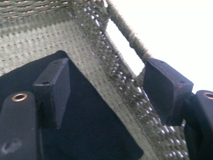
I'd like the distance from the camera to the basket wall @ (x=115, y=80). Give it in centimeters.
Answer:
23.8 centimeters
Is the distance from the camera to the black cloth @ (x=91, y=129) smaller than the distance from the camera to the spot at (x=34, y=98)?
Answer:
no
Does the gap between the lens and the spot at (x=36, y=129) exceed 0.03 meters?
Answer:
yes
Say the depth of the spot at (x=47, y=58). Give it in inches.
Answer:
8.5 inches
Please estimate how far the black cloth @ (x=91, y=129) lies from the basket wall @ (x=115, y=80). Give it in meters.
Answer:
0.084 meters
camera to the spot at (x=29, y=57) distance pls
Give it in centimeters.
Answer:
24.6 centimeters
